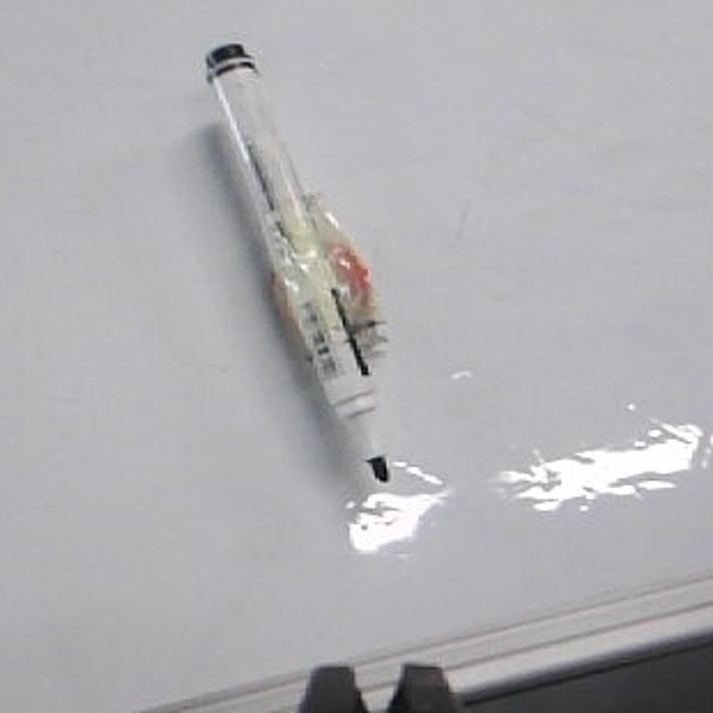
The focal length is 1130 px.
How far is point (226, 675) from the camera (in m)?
0.337
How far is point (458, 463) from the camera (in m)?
0.353
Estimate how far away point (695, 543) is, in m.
0.357
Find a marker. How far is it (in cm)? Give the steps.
Location: (320, 281)
Edge pixels: (207, 58), (374, 391)
Span in the image = √((374 - 207)² + (391 - 58)²) = 373 px
Physical span ≈ 11.0 cm
Distance = focal length × physical span / span in the image = 1130 × 11.0 / 373 = 33.3 cm
